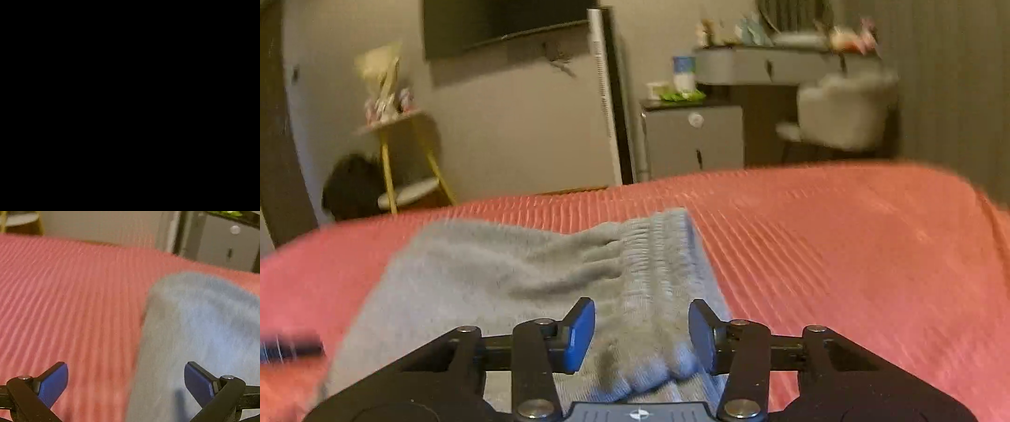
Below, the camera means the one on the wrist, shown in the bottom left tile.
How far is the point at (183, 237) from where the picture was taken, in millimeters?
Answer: Around 1523 mm.
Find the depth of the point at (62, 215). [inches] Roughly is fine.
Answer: Around 70 in.
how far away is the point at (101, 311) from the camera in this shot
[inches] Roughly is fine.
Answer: Around 13 in.
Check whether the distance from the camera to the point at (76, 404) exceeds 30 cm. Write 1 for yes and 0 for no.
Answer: 0
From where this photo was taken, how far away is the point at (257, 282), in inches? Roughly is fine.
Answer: Around 20 in.
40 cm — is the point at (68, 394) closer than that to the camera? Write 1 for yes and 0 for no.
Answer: 1
